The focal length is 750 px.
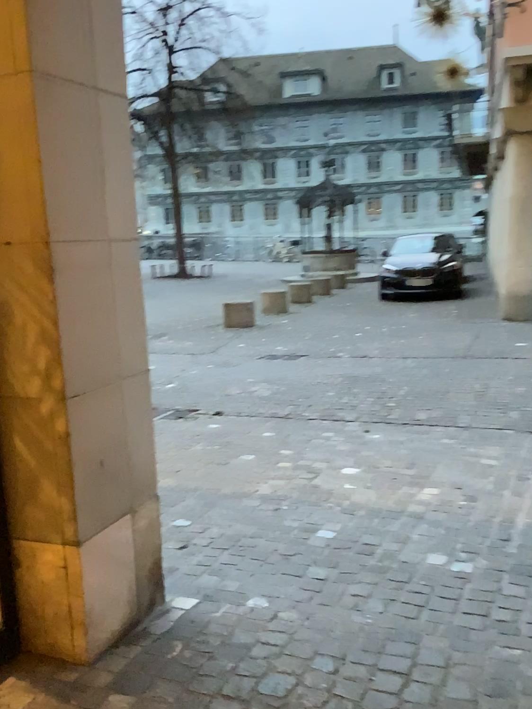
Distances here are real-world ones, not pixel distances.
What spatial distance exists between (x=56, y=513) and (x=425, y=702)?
1195 mm

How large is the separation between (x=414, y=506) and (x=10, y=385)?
2203 mm

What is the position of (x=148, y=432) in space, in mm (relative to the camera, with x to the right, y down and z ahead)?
(-415, 275, 2662)

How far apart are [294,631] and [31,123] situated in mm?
1765

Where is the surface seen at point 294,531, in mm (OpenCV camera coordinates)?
(129, 813, 3434)

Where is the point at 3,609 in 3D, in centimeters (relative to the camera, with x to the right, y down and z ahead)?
(-84, 82, 239)

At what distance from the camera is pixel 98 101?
2274 millimetres

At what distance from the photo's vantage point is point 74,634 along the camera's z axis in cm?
228

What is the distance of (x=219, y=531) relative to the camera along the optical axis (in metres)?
3.49

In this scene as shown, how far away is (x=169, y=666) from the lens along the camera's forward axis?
2.27 meters

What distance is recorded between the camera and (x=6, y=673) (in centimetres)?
226

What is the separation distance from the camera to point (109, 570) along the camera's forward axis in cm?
241

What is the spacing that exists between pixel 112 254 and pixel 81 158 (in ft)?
0.98

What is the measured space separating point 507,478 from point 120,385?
2520mm

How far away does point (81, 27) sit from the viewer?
221 centimetres

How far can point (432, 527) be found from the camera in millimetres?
3422

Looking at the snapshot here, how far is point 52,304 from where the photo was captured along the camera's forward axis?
2.17m
